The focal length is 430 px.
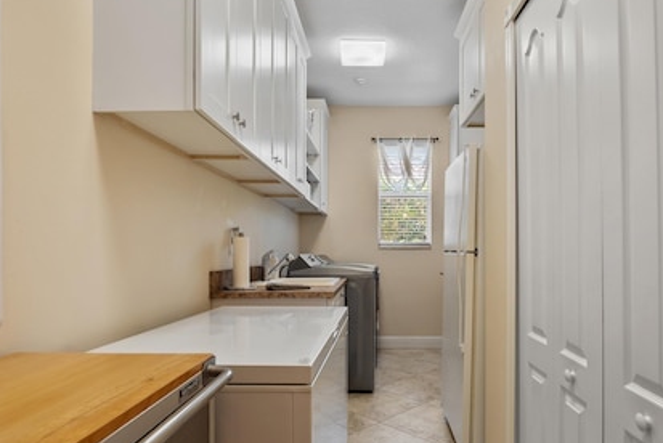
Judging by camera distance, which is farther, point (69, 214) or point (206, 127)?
point (206, 127)

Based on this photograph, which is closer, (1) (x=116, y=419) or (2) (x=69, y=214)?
(1) (x=116, y=419)

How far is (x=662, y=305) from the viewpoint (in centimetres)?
82

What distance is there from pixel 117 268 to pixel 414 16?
8.76 feet

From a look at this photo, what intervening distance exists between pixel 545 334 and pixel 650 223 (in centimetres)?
67

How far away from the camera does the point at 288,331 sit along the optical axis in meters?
1.46

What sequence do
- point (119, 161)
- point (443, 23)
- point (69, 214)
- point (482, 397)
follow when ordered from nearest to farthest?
point (69, 214) → point (119, 161) → point (482, 397) → point (443, 23)

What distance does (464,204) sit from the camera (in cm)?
222

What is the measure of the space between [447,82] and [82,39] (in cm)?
356

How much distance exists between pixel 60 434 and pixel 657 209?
3.62 ft

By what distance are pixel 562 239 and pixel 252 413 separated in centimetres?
104

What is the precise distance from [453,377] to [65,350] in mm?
2008

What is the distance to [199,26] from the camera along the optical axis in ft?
4.28

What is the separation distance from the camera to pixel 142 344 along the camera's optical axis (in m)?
1.28

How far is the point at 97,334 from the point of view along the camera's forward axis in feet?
4.38

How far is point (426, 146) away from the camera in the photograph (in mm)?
4971

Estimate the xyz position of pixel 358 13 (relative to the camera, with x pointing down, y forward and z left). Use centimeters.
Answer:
(-149, 314, -21)

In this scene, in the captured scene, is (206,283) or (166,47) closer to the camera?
(166,47)

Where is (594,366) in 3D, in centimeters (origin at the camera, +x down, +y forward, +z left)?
(39, 107, -71)

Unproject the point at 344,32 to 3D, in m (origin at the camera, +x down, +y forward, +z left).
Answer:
(-1.47, 3.41, -0.12)

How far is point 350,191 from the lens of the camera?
507 centimetres

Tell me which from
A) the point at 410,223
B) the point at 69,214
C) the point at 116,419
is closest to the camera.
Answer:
the point at 116,419

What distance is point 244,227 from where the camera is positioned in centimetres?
284
